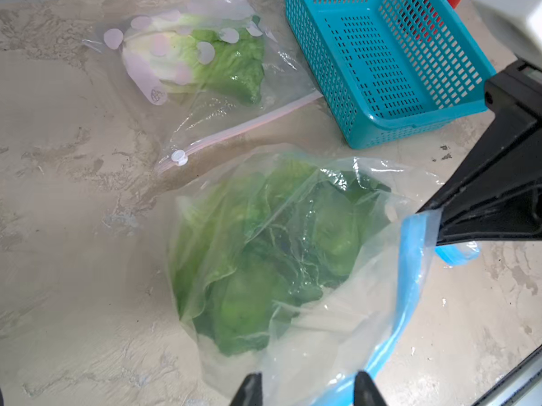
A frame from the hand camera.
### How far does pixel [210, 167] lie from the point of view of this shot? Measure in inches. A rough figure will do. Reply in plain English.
The estimated depth of pixel [210, 167] from the camera is 16 inches.

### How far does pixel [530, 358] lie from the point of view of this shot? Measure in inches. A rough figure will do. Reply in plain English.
The estimated depth of pixel [530, 358] from the camera is 14 inches.

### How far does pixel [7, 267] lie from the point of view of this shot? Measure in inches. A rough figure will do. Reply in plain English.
The estimated depth of pixel [7, 267] from the camera is 13 inches.

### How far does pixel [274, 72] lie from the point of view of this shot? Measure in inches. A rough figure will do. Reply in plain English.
The estimated depth of pixel [274, 72] from the camera is 19 inches.

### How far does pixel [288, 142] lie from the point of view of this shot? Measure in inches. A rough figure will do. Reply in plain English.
The estimated depth of pixel [288, 142] from the camera is 17 inches.

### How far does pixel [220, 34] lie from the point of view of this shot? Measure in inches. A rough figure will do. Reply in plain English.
The estimated depth of pixel [220, 34] from the camera is 15 inches.

